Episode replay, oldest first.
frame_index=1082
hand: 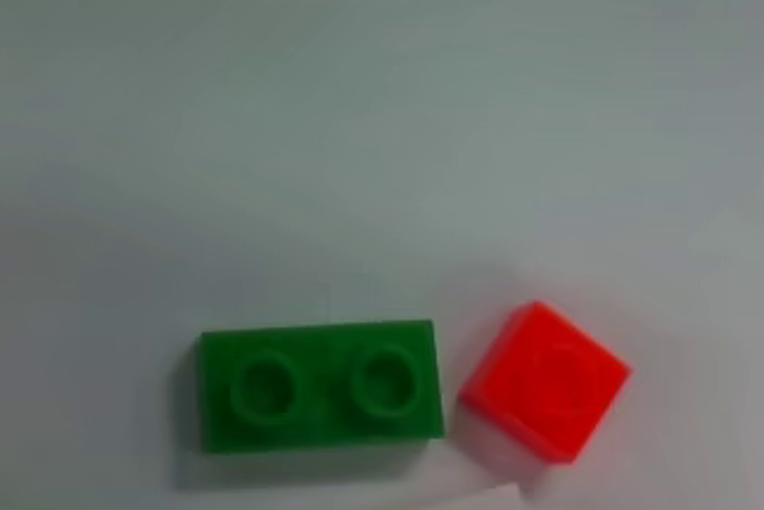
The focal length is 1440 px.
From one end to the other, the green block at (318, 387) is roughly 31 millimetres.
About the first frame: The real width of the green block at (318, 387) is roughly 16 millimetres.
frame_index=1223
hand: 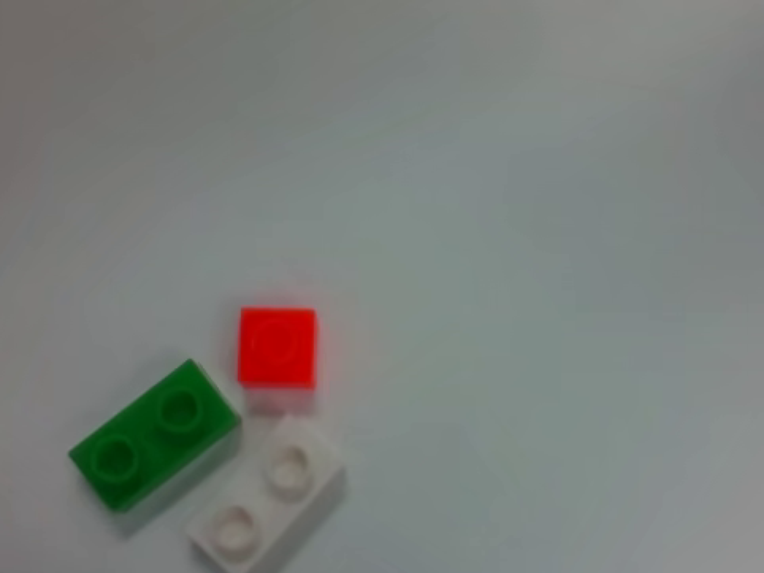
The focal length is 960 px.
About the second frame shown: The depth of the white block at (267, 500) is 190 millimetres.
